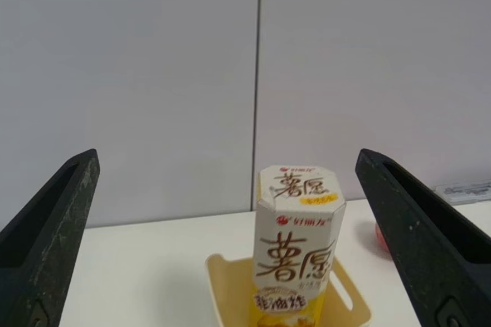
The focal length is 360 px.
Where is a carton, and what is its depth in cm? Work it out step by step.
Location: (300, 198)
Endpoints: (253, 258), (331, 263)
Span in pixels = √((331 − 253)² + (263 − 258)²) = 78 px
Real span ≈ 5.8 cm
Distance = focal length × real span ÷ span in pixels = 360 × 5.8 ÷ 78 = 26.8 cm
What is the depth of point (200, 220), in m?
0.562
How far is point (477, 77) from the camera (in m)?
0.474
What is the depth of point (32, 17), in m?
0.391
